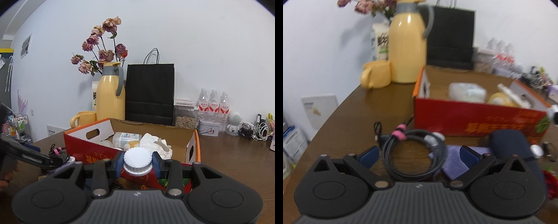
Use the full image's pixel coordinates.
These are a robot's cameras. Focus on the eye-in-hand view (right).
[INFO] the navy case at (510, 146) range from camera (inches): 5.6
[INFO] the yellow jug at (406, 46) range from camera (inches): 14.7
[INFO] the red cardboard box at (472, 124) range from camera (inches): 7.8
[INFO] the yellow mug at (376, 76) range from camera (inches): 15.0
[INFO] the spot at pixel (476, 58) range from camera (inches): 20.2
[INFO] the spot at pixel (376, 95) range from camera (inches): 14.2
